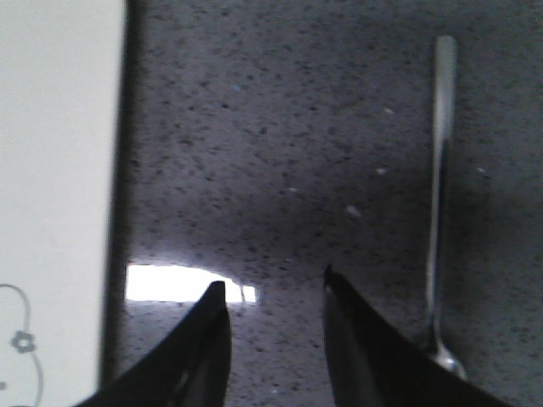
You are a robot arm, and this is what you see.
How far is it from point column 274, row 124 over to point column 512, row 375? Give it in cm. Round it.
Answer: ~16 centimeters
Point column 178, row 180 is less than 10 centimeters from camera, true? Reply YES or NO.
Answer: NO
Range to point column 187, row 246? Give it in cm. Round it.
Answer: ~20 centimeters
